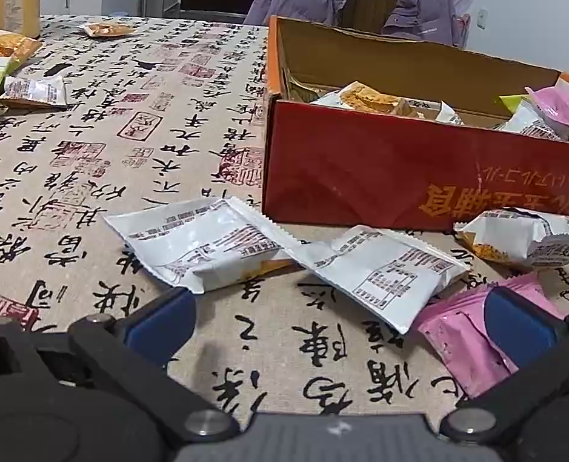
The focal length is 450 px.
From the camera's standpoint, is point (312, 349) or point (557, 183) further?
point (557, 183)

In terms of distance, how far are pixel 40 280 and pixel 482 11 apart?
2.106 metres

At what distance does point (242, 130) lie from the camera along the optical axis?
341mm

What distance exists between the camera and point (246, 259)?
0.658 feet

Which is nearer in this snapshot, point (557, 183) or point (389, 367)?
point (389, 367)

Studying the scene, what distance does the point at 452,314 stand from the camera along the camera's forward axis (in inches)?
7.01

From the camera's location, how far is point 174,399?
7.0cm

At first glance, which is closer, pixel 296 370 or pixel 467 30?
pixel 296 370

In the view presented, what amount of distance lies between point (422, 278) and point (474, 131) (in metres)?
0.083

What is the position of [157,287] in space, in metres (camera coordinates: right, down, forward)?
(-0.057, 0.026, 0.197)

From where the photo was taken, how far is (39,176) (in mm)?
254

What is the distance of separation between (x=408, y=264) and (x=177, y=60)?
1.240 feet

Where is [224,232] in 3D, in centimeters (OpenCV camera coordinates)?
(-2.9, 0.1, 21.5)

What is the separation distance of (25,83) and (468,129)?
0.353 meters

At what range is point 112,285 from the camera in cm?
19.3

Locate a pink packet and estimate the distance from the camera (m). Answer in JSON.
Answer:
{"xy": [457, 336], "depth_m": 0.170}

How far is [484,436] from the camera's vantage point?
0.056m

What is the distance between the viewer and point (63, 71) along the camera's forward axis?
0.403 meters
